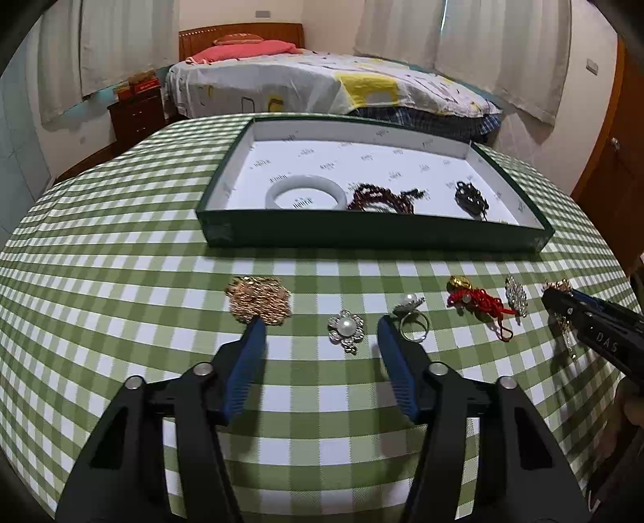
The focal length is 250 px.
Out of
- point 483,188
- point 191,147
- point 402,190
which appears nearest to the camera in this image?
point 402,190

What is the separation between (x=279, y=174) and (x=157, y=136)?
364 millimetres

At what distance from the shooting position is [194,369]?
72 mm

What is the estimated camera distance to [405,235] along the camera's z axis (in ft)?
0.56

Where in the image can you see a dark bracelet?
[471, 195]

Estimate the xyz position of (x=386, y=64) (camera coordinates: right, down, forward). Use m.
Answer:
(0.435, -1.324, 1.256)

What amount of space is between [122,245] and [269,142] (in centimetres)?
22.2

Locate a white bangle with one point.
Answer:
(306, 193)

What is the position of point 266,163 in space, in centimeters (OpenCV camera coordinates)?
(-6.2, -10.7, 25.9)

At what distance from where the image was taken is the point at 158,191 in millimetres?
222

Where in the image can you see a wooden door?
(608, 161)

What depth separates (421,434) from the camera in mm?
98

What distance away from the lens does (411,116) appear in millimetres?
637

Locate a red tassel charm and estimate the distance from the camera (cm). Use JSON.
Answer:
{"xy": [475, 300], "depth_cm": 14.4}

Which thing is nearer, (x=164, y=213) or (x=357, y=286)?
(x=357, y=286)

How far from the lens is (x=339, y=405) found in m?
0.11

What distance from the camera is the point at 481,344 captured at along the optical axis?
133 mm

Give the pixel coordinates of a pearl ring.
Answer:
(413, 310)

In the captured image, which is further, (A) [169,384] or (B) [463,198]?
(B) [463,198]

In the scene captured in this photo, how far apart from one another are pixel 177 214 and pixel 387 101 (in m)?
0.60

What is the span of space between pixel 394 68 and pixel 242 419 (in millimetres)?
1504

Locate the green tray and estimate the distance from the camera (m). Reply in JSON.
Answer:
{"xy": [374, 237], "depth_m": 0.172}

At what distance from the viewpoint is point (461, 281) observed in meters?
0.16
